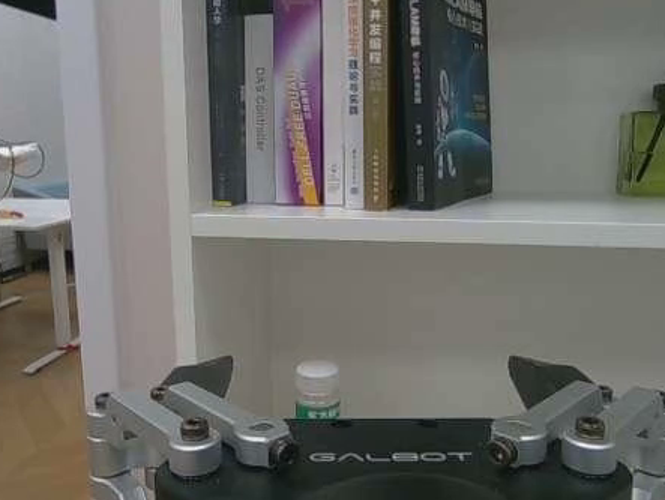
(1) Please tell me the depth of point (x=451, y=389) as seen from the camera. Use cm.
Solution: 71.6 cm.
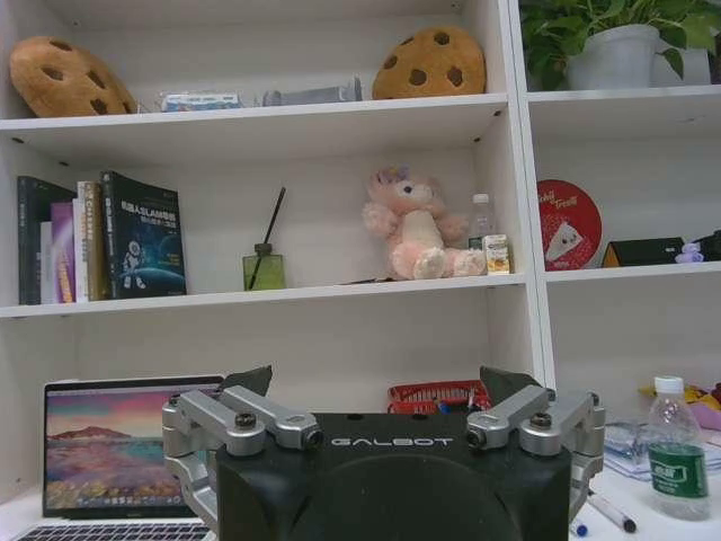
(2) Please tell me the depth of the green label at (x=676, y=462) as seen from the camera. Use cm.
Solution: 56.7 cm.
